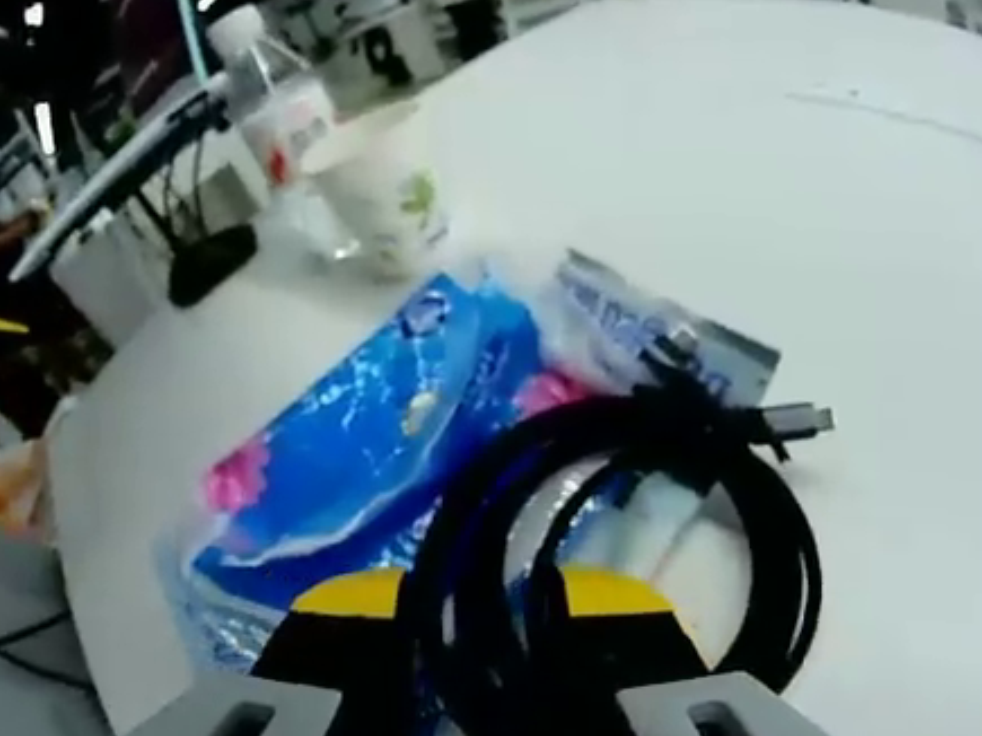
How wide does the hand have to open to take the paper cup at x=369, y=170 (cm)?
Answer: 5.1 centimeters.
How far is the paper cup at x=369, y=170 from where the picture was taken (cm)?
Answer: 20.2 centimeters.
